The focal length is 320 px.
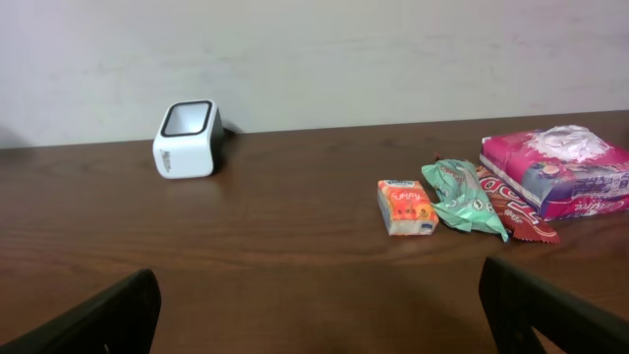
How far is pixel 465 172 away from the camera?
0.370 metres

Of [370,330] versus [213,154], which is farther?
[213,154]

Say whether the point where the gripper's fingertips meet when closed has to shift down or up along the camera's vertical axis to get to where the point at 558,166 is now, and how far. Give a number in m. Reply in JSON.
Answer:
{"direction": "up", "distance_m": 0.045}

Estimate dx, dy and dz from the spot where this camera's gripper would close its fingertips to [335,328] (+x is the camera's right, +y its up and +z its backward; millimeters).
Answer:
(20, -93, -170)

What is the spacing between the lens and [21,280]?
0.342m

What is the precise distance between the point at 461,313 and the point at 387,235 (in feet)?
0.356

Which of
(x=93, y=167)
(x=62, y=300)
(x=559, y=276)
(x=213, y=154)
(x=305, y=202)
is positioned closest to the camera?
(x=559, y=276)

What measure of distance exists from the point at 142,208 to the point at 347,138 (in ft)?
1.138

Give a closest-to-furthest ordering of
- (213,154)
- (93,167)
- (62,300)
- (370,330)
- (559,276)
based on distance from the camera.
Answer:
(370,330) < (559,276) < (62,300) < (213,154) < (93,167)

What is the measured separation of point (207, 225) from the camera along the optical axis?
39.6cm

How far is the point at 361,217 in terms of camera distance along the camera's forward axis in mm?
384

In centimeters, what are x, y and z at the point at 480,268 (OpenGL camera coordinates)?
(16.1, -8.9, -30.3)

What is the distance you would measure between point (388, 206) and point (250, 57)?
36.8cm

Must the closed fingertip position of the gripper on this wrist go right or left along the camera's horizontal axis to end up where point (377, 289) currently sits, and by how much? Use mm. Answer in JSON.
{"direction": "right", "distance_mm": 61}

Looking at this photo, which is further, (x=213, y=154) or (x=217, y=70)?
(x=217, y=70)

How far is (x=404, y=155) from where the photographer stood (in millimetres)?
503

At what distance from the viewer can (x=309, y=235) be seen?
1.194 ft

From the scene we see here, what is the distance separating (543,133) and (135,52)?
641 millimetres

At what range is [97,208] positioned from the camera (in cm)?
44.7

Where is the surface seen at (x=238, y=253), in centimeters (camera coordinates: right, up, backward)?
(-8.1, -8.5, -35.0)

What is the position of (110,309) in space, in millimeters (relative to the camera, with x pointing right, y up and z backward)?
(-46, -30, -72)

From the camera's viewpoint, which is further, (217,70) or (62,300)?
(217,70)

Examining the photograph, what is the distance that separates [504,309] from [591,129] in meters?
0.624

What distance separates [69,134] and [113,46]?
226mm

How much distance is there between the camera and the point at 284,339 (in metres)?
0.260

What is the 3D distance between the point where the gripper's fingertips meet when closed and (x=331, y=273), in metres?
0.228

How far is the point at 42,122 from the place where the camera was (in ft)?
2.078
